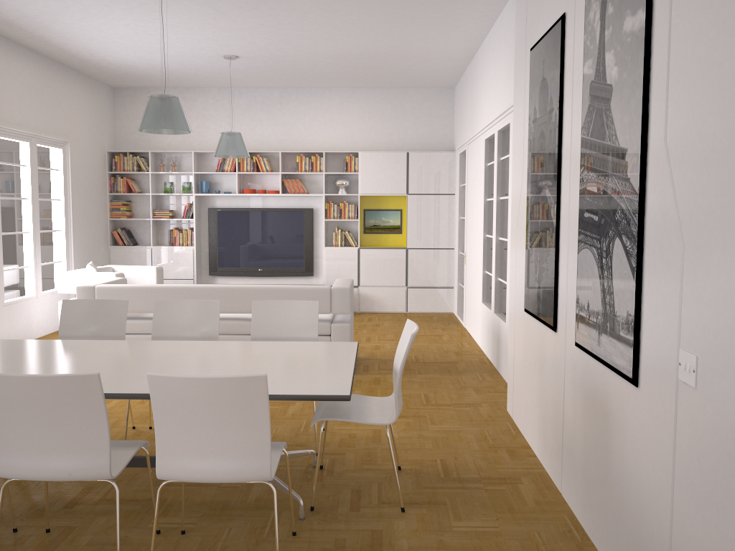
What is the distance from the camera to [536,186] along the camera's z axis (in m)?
4.06

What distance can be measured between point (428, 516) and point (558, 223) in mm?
1737

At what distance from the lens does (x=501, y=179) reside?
639 centimetres

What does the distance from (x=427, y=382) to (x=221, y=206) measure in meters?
5.48

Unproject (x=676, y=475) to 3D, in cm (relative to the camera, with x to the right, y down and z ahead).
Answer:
(106, 73, 218)

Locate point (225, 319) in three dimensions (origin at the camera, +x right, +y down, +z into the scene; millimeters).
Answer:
(-1368, 552, 6109)

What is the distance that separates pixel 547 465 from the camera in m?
3.83

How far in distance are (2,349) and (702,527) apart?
3754mm

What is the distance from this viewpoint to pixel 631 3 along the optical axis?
8.34ft

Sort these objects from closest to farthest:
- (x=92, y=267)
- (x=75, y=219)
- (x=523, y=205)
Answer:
(x=523, y=205) → (x=92, y=267) → (x=75, y=219)

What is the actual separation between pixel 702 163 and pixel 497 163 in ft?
14.5

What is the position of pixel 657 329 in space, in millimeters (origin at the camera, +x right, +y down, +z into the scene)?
(1063, 247, 2329)

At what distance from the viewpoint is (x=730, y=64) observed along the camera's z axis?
6.09ft

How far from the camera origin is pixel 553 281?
3666 millimetres

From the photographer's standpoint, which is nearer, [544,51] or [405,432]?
[544,51]

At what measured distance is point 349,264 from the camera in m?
9.82

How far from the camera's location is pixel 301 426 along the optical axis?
182 inches

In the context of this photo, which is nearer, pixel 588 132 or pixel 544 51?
pixel 588 132

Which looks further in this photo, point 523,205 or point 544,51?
point 523,205

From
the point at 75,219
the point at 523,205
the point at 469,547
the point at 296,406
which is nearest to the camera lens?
the point at 469,547

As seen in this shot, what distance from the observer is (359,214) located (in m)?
9.78

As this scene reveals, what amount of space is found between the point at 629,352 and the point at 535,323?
160 cm

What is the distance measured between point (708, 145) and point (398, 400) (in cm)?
196
